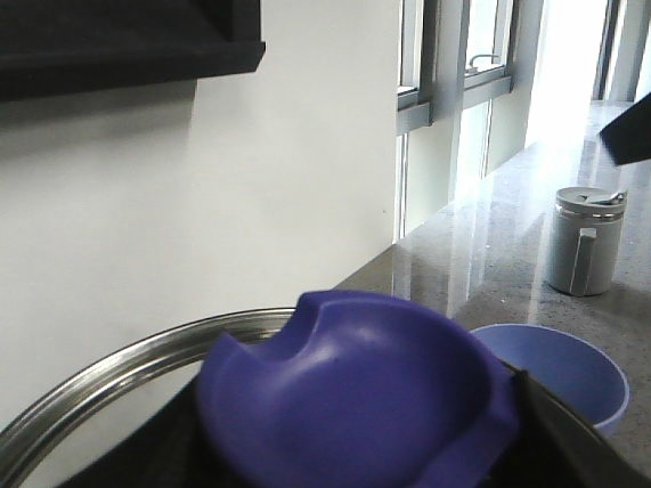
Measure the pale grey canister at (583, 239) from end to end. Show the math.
True size: about 14.0 cm
Opposite edges: (574, 294), (593, 188)
Size in the image = sqrt((593 - 574)^2 + (294 - 188)^2) = 108 px
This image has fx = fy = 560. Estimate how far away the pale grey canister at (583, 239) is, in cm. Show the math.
Distance = focal length * true size / size in the image = 560 * 14.0 / 108 = 72.6 cm
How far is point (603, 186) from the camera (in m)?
1.153
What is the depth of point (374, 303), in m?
0.124
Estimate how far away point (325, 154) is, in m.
0.654
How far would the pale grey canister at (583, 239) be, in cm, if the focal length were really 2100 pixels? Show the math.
Distance = focal length * true size / size in the image = 2100 * 14.0 / 108 = 272.2 cm
